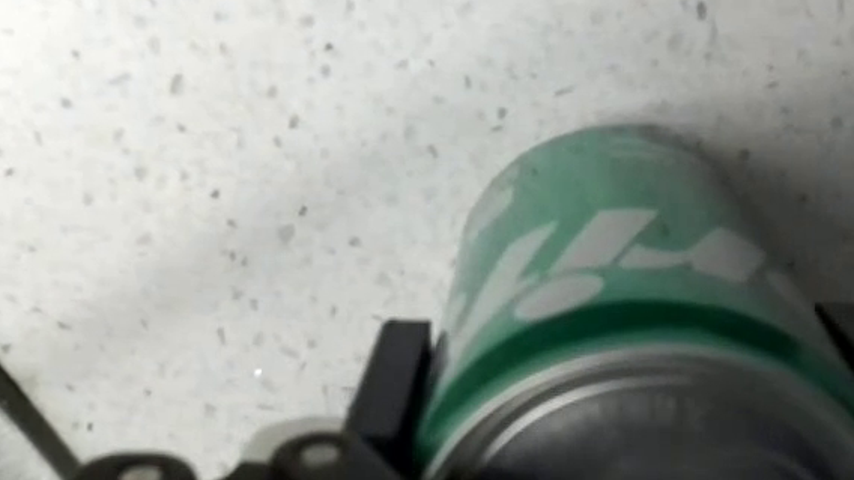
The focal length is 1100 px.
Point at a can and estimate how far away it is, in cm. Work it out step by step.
Pixel: (650, 426)
Edges: (435, 374), (843, 362)
Size in the image = √((843 − 435)² + (374 − 362)²) = 408 px
Actual size ≈ 4.9 cm
Distance from the camera = focal length × actual size ÷ size in the image = 1100 × 4.9 ÷ 408 = 13.2 cm
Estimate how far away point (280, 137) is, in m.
0.220
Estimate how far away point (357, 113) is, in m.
0.216
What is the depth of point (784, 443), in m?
0.126
